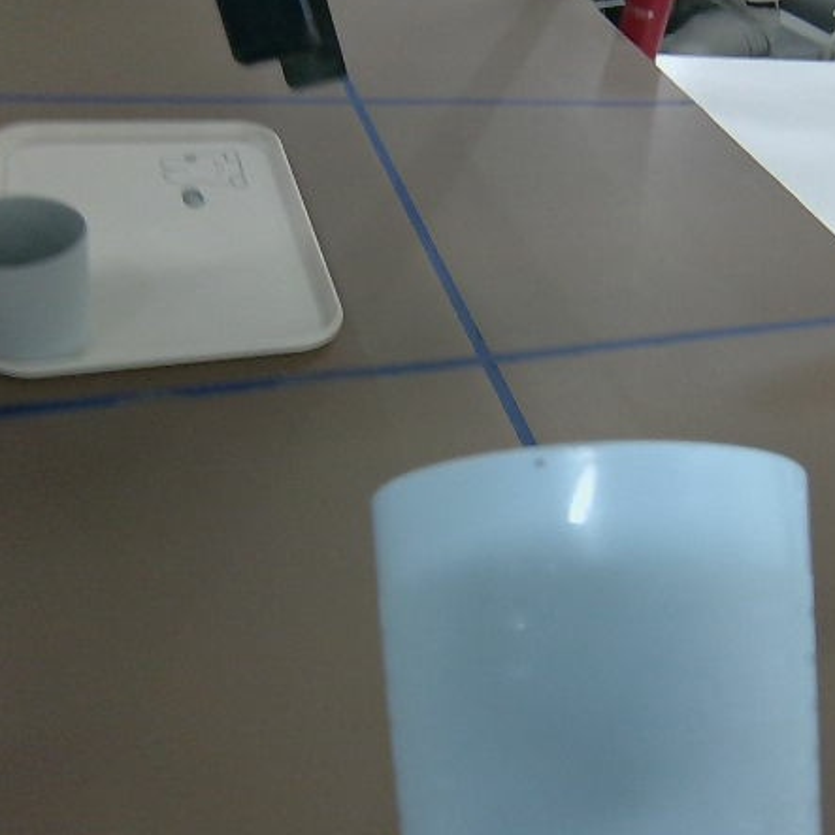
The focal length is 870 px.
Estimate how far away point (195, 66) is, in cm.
86.0
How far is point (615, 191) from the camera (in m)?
0.824
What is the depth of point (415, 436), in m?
0.543
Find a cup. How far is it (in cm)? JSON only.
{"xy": [596, 605], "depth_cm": 11.8}
